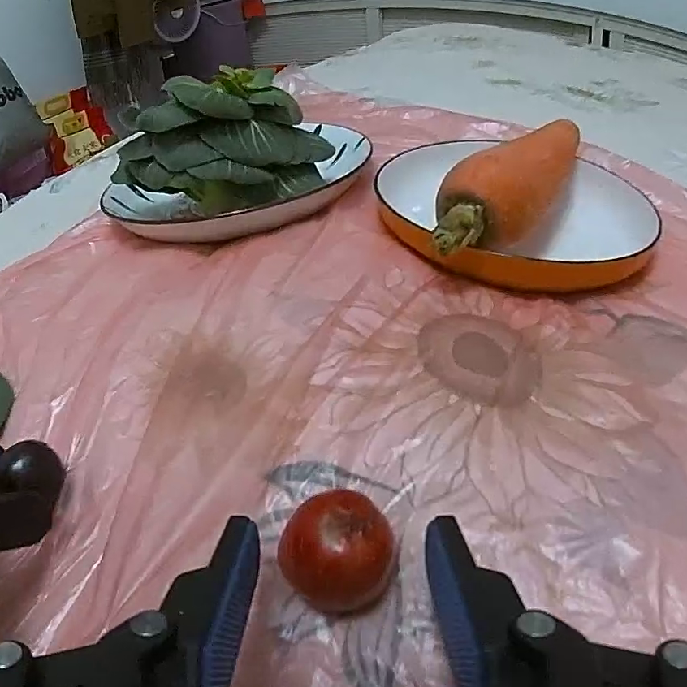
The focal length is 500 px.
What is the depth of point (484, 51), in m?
0.656
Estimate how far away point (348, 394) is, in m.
0.178
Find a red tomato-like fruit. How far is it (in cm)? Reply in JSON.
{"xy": [335, 559], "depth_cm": 11.8}
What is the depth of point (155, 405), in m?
0.179
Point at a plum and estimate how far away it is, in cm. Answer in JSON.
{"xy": [30, 466], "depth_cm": 14.6}
